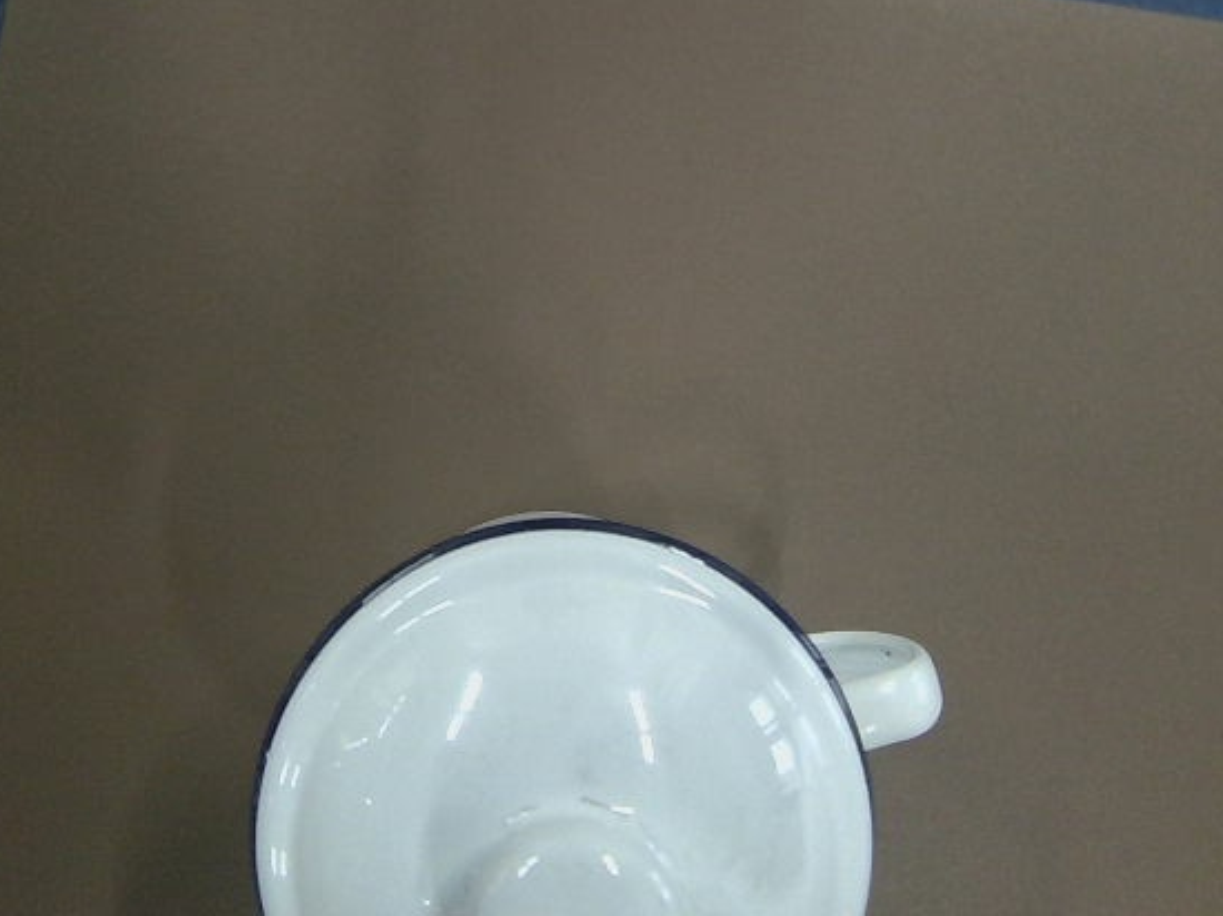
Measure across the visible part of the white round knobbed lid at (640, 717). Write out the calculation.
Physical span ≈ 10.2 cm
Edge pixels: (279, 717), (848, 717)
Span in the image = 848 - 279 = 569 px
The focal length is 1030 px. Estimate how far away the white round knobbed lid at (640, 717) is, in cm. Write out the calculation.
Depth = focal length · physical span / span in the image = 1030 · 10.2 / 569 = 18.5 cm
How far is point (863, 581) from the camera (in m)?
0.283
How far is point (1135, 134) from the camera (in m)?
0.286
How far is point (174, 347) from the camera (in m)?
0.286
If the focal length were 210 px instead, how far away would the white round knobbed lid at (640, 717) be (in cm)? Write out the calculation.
Depth = focal length · physical span / span in the image = 210 · 10.2 / 569 = 3.8 cm
